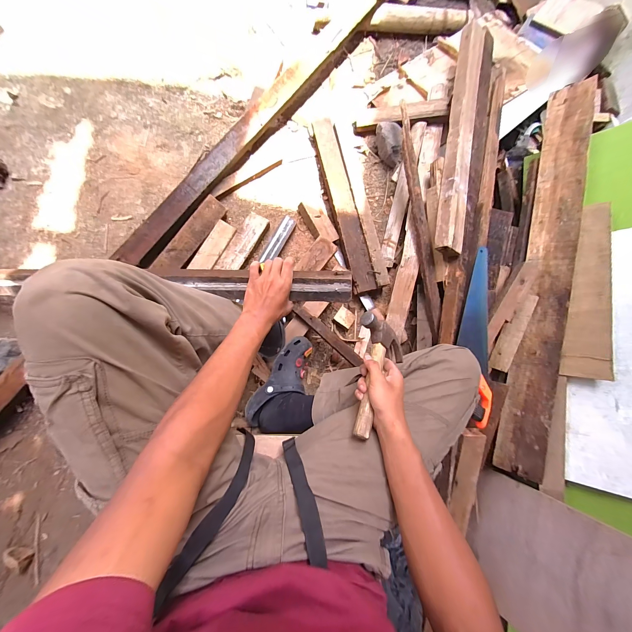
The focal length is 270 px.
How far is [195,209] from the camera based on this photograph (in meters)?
0.747

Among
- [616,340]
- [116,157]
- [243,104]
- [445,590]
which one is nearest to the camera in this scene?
[445,590]

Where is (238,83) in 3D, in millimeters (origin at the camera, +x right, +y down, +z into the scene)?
(-257, -767, 891)

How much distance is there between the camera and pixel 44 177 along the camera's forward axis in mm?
765

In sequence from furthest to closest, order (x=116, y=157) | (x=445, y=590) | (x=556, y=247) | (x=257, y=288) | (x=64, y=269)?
(x=116, y=157)
(x=556, y=247)
(x=257, y=288)
(x=445, y=590)
(x=64, y=269)

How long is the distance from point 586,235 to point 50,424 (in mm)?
1054

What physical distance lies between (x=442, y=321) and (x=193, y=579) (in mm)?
672

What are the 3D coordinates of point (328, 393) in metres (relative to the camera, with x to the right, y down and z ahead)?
(0.029, 0.180, 0.631)

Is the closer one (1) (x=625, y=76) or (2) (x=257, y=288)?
(2) (x=257, y=288)

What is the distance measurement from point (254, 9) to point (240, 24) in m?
0.069

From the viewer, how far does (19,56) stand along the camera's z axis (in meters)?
0.800

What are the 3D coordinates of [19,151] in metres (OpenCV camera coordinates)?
(-0.837, -0.464, 0.761)

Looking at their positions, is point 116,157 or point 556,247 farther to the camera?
point 116,157

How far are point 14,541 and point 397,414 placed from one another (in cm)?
99.6

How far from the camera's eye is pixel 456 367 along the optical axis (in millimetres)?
514

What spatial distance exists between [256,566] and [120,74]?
1.277 m

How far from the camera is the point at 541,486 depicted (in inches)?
24.80

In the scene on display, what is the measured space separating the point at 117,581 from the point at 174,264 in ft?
2.269

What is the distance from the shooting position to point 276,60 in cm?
89.0

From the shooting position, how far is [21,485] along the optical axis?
69.2 centimetres

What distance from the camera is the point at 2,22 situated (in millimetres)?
818

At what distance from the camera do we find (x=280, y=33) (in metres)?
0.912
